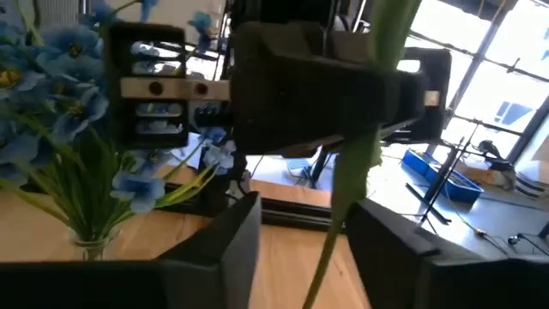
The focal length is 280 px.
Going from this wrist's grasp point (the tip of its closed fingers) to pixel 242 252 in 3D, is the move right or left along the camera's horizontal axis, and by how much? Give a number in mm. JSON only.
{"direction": "left", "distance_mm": 21}

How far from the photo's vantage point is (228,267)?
0.063 meters

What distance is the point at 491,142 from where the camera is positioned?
13.399ft

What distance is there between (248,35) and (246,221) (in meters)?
0.066

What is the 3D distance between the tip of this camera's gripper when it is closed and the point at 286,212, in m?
0.529

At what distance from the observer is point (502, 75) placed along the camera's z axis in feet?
11.907

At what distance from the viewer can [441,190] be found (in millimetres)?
3107

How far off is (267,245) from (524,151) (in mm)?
5154

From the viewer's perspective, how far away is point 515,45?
3.414 m

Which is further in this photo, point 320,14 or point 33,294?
point 320,14

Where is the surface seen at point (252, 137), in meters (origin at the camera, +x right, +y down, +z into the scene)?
(-0.011, -0.007, 0.112)

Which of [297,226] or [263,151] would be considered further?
[297,226]

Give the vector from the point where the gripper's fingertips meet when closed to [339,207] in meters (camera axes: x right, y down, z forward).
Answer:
(0.011, 0.001, -0.008)

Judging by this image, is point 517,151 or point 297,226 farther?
point 517,151

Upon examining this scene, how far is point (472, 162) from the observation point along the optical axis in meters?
4.142

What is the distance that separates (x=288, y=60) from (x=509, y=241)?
370.3cm

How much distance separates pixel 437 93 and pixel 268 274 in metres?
0.408

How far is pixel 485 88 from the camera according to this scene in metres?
3.711

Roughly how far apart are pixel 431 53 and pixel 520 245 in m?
3.623

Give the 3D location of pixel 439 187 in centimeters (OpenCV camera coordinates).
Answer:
(172.6, 35.5, 299.7)

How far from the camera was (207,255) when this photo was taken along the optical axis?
0.060 metres

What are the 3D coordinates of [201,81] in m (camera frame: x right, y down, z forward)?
(-0.034, -0.032, 0.120)

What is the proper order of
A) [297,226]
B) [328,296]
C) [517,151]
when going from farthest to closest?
[517,151]
[297,226]
[328,296]

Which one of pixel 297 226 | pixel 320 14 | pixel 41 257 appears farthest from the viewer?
pixel 297 226

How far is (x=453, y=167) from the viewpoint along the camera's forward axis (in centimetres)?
287.1

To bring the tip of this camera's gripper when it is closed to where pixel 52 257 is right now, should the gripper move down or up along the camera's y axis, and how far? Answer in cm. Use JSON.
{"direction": "down", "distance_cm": 12.5}

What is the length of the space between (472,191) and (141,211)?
13.202ft
